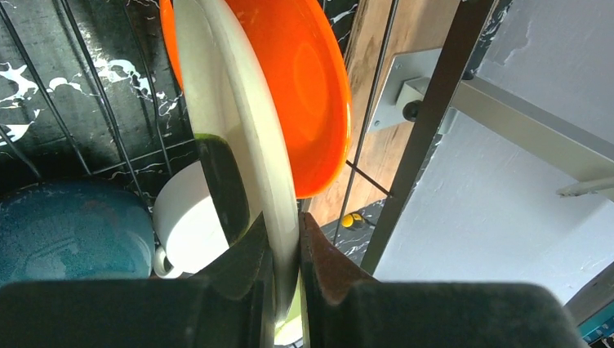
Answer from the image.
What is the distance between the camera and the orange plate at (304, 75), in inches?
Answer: 6.9 in
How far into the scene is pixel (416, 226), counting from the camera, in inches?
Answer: 29.9 in
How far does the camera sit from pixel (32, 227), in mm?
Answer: 194 mm
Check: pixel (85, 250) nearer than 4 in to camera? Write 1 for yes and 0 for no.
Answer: 0
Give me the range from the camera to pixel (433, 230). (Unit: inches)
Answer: 28.5 in
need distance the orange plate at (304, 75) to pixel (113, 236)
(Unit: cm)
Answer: 15.8 cm
